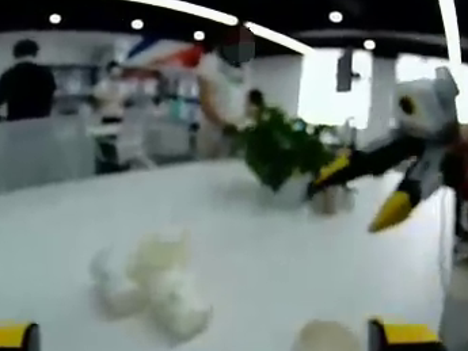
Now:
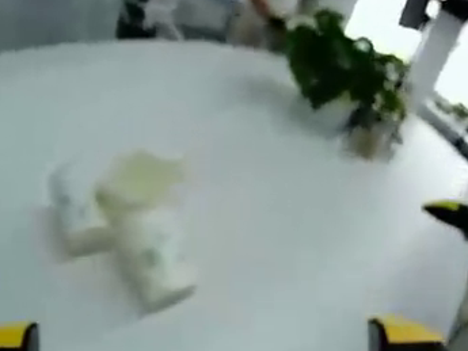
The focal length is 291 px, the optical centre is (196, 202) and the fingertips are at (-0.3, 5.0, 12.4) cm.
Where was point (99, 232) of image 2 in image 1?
[133, 293]
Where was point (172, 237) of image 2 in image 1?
[188, 282]
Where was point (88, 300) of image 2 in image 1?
[132, 341]
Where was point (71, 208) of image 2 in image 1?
[110, 280]
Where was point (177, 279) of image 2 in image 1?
[197, 305]
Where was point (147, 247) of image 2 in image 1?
[170, 292]
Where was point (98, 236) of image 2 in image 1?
[133, 297]
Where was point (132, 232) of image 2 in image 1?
[157, 285]
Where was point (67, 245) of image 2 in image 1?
[109, 310]
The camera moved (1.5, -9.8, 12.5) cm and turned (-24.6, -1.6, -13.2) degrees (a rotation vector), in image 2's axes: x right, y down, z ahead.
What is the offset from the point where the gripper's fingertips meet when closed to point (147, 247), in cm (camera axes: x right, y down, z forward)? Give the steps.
In image 1: (170, 292)
Lens distortion: small
Corrected for the turn = (170, 292) rotated by (24.6, 1.6, 13.2) degrees = (174, 158)
Shift in y = 158 - 247 = -89 px
Pixels from centre = 158 - 202 = -44 px
Depth = (focal length * move down - pixels from centre * move ahead) / shift = (291 * (-9.8) - (-44) * 12.5) / (-89) = (-2851.8 - (-550)) / (-89) = -2301.8 / (-89) = 25.9 cm
Right of the camera = (x - centre x) * depth / focal length = (147 - 196) * 25.9 / 291 = -4.4 cm
Down from the camera = (y - centre y) * depth / focal length = (247 - 202) * 25.9 / 291 = 4.0 cm
Offset = (right, down, depth) - fingertips = (-4.4, 4.0, 25.9) - (-0.3, 5.0, 12.4) = (-4.1, -1.0, 13.5) cm
Would closing now pinch that exact spot? no
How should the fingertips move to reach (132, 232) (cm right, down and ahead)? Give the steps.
In image 1: (157, 285)
Lens distortion: small
Corrected for the turn = (157, 285) rotated by (24.6, 1.6, 13.2) degrees = (163, 149)
Shift in y = 149 - 232 = -83 px
Pixels from centre = 149 - 202 = -53 px
Depth = (focal length * move down - pixels from centre * move ahead) / shift = (291 * (-9.8) - (-53) * 12.5) / (-83) = (-2851.8 - (-662.5)) / (-83) = -2189.3 / (-83) = 26.4 cm
Right of the camera = (x - centre x) * depth / focal length = (132 - 196) * 26.4 / 291 = -5.8 cm
Down from the camera = (y - centre y) * depth / focal length = (232 - 202) * 26.4 / 291 = 2.7 cm
Offset = (right, down, depth) - fingertips = (-5.8, 2.7, 26.4) - (-0.3, 5.0, 12.4) = (-5.5, -2.3, 14.0) cm
Would closing now pinch that exact spot? no
